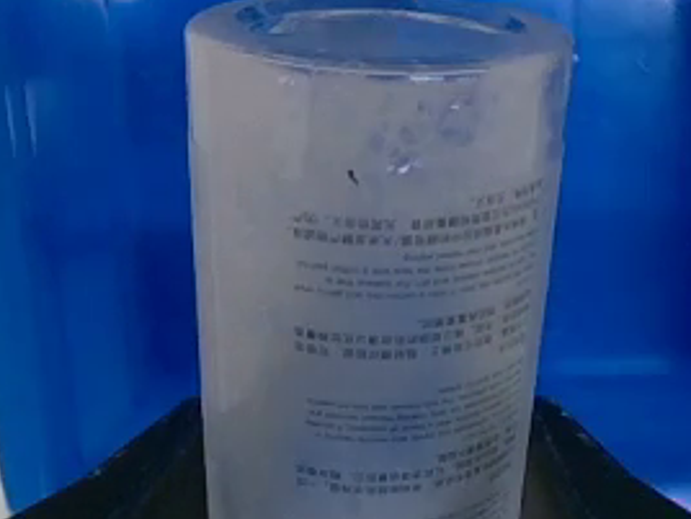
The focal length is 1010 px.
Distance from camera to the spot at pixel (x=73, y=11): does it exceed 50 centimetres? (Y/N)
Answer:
N
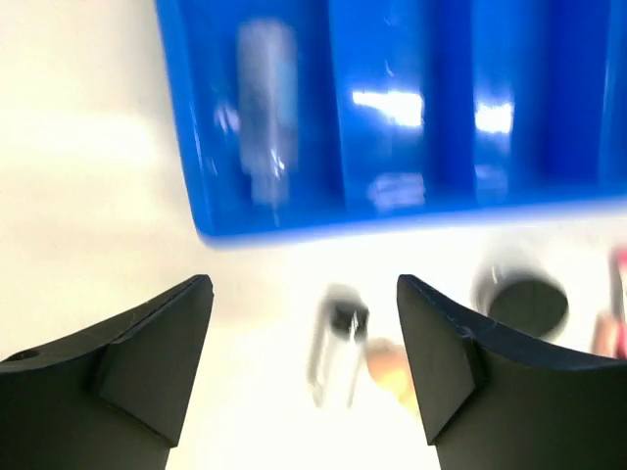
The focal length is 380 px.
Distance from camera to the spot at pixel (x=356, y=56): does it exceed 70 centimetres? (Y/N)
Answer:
N
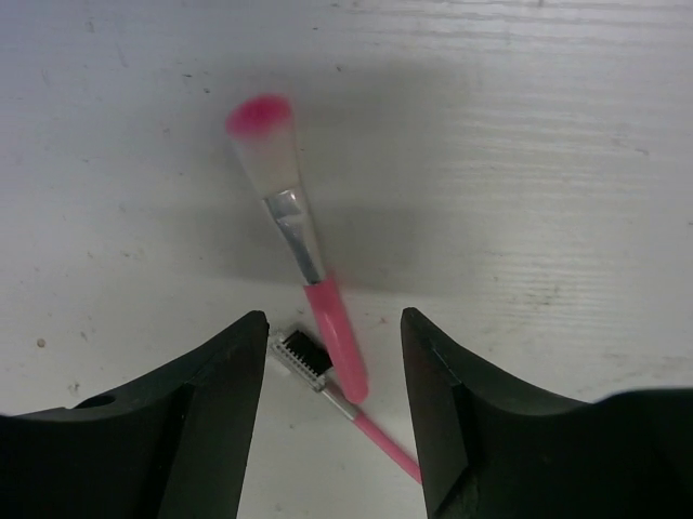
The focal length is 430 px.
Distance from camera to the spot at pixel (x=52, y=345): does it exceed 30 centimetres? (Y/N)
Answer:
N
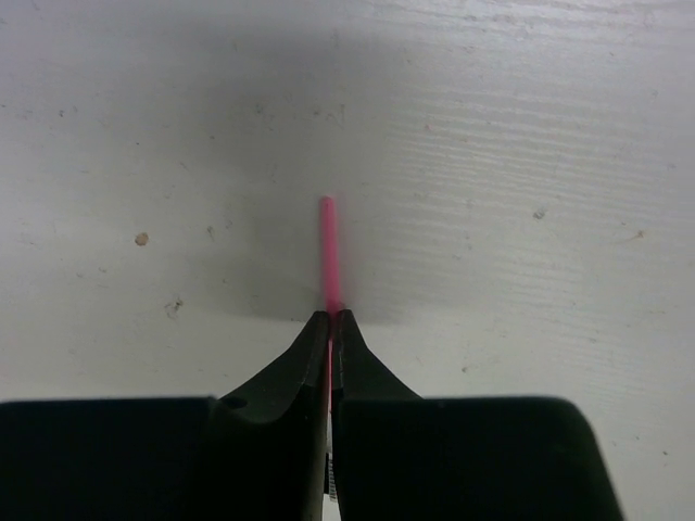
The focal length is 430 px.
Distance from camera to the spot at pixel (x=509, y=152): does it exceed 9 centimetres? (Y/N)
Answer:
Y
